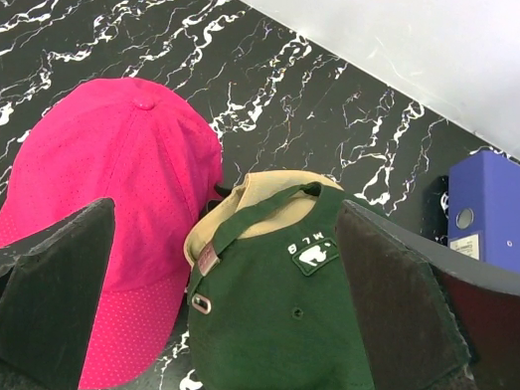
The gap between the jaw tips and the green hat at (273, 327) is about 12cm.
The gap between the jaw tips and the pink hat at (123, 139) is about 15cm.
